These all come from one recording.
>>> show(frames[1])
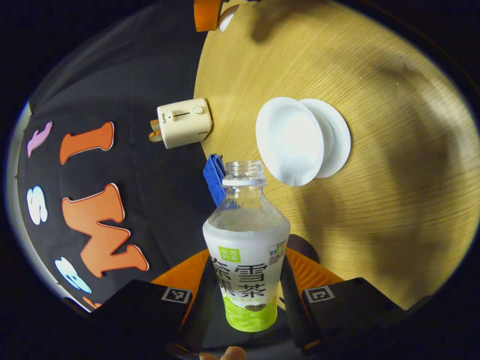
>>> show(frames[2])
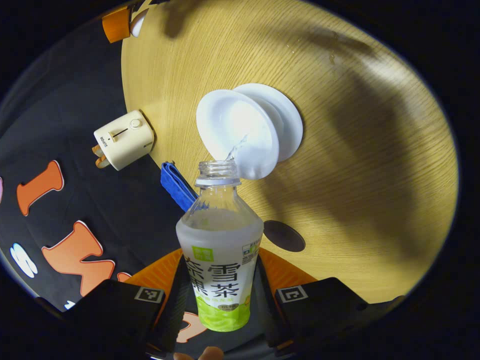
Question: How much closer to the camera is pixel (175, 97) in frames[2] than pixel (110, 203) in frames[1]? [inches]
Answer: 11.1 inches.

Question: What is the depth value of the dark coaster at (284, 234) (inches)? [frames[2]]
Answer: Roughly 9.5 inches.

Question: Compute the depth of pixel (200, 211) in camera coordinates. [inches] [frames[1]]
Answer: Roughly 24.5 inches.

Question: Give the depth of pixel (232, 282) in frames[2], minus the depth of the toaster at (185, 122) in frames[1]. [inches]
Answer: -13.4 inches.

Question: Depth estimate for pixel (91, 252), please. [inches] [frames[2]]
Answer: Roughly 11.7 inches.

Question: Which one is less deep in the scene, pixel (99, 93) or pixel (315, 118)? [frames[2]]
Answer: Pixel (315, 118).

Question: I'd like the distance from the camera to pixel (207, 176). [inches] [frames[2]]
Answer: Roughly 4.0 inches.

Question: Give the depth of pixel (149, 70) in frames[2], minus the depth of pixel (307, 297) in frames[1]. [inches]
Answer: 5.8 inches.

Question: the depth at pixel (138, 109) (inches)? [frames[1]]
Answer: Roughly 23.3 inches.

